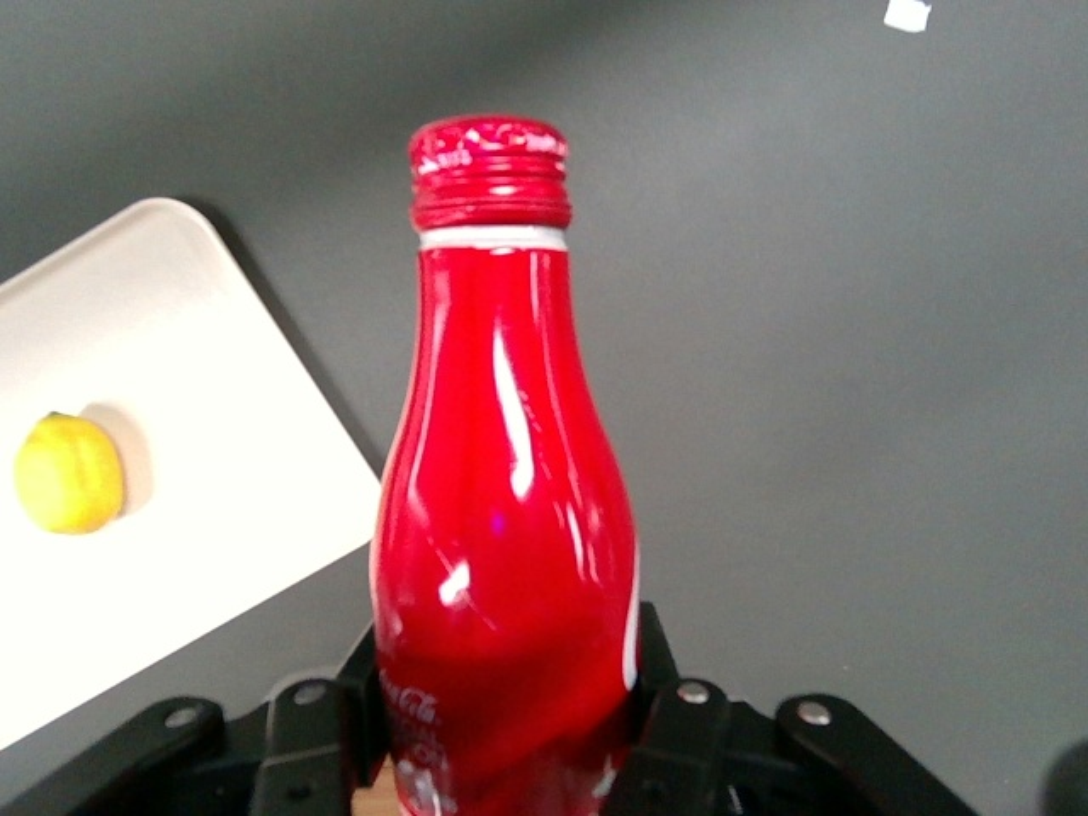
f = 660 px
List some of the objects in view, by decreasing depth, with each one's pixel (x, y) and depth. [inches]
1. white tray: [245, 483], 18.0 in
2. yellow lemon: [68, 473], 16.2 in

